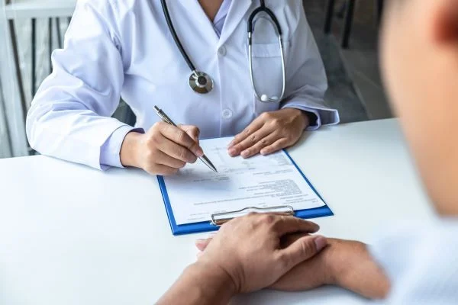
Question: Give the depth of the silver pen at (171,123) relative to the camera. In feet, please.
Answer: 4.2 feet

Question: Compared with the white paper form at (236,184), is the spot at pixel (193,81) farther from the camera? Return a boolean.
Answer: True

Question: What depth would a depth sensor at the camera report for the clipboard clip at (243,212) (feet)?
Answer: 3.9 feet

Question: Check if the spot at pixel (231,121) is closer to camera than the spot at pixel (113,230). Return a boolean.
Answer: False

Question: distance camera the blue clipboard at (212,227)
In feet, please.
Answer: 3.8 feet

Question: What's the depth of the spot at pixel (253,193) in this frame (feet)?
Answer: 4.0 feet

